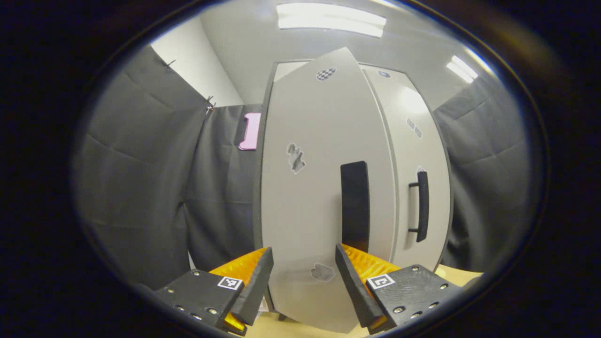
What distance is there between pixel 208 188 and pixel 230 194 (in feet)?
0.509

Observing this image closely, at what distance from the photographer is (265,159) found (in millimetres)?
337

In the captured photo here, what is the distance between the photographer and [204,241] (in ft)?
2.216

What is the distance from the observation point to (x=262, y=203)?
31.5cm

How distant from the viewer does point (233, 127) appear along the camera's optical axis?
969mm

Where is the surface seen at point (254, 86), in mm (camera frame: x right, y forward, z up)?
(-833, 2235, 1769)

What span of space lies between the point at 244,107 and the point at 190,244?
3.943ft

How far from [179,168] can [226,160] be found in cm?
32.1

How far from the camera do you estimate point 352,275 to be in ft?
0.246

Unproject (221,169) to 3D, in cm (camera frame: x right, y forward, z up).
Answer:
(-48.9, 84.4, 1.4)

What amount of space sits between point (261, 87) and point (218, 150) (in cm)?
211.3

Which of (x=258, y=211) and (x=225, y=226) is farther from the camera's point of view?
(x=225, y=226)

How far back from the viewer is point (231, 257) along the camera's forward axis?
0.694 m

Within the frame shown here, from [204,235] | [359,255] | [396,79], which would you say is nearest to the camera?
[359,255]

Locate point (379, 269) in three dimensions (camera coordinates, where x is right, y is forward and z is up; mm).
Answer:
(56, 74, -79)

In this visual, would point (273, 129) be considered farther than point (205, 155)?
No

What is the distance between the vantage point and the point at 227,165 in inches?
33.90

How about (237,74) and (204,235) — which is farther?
(237,74)

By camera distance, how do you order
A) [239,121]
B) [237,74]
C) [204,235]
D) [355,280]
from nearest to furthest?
[355,280] < [204,235] < [239,121] < [237,74]

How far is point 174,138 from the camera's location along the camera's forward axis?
67.4 centimetres

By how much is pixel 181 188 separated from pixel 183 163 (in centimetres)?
18.2

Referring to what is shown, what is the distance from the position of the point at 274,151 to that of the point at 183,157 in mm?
807

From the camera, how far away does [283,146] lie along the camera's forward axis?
1.004 ft
